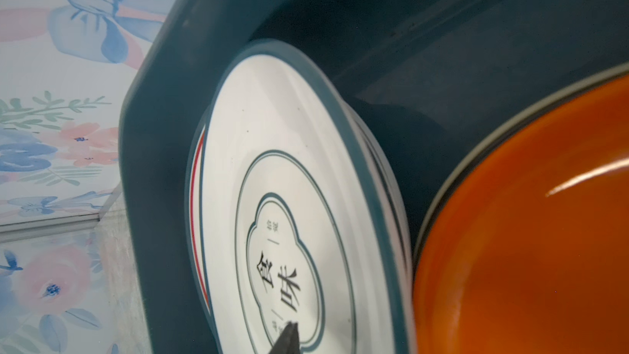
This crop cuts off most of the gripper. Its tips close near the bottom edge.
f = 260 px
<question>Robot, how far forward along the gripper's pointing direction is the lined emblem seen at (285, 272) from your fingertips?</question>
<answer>About 39 millimeters.</answer>
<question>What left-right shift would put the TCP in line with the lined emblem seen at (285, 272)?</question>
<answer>That's 32 millimeters to the left.</answer>
